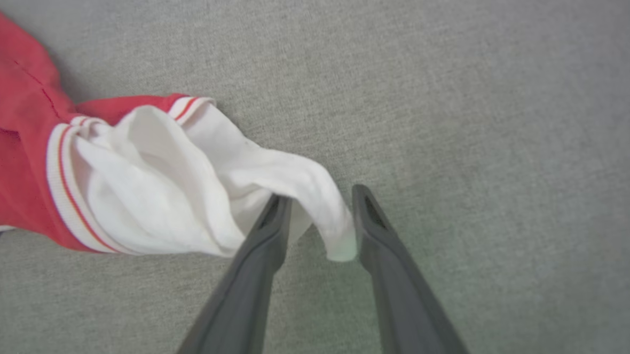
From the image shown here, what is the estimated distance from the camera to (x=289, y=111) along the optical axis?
13.6cm

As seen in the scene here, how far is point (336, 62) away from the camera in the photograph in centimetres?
13.9

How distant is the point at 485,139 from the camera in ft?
0.392

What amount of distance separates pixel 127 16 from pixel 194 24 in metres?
0.055

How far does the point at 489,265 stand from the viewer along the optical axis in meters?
0.109

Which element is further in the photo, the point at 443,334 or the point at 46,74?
the point at 46,74

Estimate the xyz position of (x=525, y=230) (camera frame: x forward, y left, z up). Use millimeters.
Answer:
(109, -92, -23)

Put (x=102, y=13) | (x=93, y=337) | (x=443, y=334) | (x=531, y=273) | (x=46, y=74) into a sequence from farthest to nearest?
(x=102, y=13) > (x=46, y=74) > (x=93, y=337) > (x=531, y=273) > (x=443, y=334)

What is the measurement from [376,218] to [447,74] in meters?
0.088

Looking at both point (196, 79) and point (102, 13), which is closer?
point (196, 79)

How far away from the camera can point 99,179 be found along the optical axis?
0.364 ft

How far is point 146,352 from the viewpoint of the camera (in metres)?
0.122

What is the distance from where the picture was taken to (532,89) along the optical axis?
0.122 meters

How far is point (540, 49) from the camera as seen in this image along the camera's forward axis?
0.126m

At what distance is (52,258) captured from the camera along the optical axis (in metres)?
0.138

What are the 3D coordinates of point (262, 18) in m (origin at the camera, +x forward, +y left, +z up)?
(0.154, 0.031, 0.094)

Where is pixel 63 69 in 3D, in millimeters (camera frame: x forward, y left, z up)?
(167, 167, 72)

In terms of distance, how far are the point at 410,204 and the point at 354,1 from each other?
120 millimetres

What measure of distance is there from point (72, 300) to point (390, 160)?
17.9 centimetres

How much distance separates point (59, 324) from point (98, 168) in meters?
0.097

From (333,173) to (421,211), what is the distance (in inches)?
1.72

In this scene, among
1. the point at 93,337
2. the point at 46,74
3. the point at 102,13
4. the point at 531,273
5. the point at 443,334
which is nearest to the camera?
the point at 443,334

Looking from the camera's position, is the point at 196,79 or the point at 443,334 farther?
the point at 196,79
